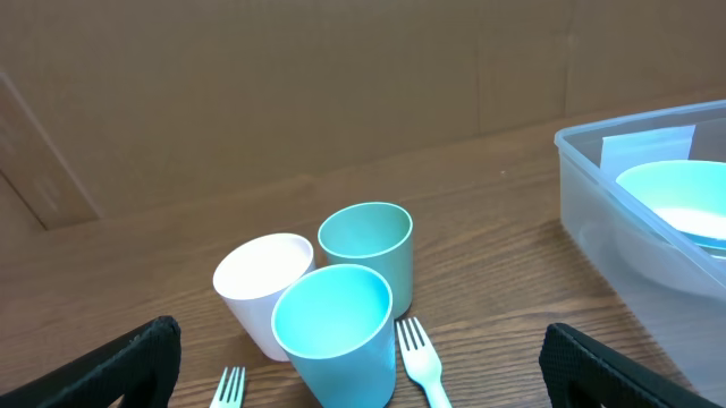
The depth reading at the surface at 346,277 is 26 cm.
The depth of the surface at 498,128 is 61 cm.
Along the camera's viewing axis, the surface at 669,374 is 23 cm out.
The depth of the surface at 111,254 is 51 cm.
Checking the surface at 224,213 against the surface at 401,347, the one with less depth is the surface at 401,347.
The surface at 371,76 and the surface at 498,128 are 23 cm apart.
